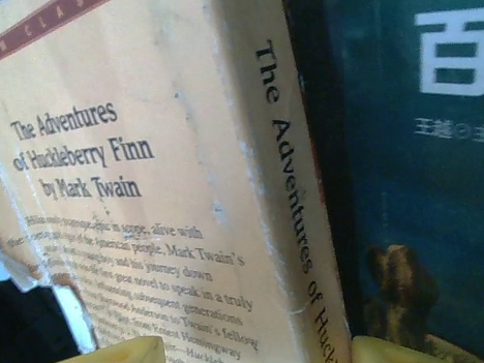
For the shortest reach from an image edge to the dark-blue book located at 458,165, should the arm enter from the left or right edge? right
Counting objects from the left edge of the photo, would the dark-blue book located at 458,165 be counted before the tan paperback located at 158,197? no
If I pad the canvas so the tan paperback located at 158,197 ends up centred, which side needs the extra padding, left or right? left
